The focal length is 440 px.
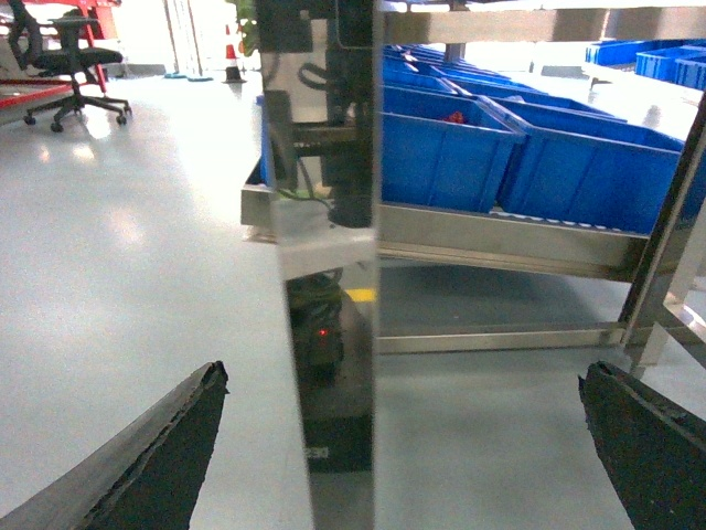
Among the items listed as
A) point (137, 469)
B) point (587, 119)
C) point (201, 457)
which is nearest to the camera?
point (137, 469)

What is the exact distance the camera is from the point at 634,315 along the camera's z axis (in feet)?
2.89

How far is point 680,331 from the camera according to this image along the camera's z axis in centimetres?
75.3

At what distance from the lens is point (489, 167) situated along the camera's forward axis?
2.727 feet

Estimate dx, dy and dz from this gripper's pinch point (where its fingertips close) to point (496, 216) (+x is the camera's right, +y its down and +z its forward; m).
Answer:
(0.250, -0.130, 0.737)

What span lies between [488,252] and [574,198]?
0.21 m

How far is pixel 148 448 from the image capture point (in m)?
0.07

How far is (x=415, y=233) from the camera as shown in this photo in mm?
840

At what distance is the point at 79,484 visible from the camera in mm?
64

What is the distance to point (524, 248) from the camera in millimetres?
869

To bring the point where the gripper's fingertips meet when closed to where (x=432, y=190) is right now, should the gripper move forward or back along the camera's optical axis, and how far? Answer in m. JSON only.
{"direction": "forward", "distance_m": 0.751}

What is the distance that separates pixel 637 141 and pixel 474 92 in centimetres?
55.1

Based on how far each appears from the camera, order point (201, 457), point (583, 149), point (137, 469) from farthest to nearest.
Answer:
point (583, 149) → point (201, 457) → point (137, 469)

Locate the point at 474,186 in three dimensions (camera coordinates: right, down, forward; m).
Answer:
(0.221, -0.170, 0.853)

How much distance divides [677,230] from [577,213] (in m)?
0.19

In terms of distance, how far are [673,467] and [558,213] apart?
0.91 metres

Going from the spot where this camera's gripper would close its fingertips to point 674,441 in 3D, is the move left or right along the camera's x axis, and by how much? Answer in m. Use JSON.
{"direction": "right", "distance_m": 0.045}

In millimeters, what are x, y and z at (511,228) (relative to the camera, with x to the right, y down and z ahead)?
(287, -87, 840)

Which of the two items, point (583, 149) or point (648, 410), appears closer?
point (648, 410)

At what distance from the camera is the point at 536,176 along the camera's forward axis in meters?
0.85

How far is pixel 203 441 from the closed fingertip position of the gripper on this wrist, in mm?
44

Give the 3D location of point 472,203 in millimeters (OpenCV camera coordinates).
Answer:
(221, -138, 872)

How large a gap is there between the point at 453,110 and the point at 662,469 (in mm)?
1122

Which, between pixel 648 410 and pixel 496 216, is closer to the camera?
pixel 648 410

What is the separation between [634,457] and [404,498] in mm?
678

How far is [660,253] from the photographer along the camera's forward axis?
0.80 metres

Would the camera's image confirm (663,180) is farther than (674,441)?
Yes
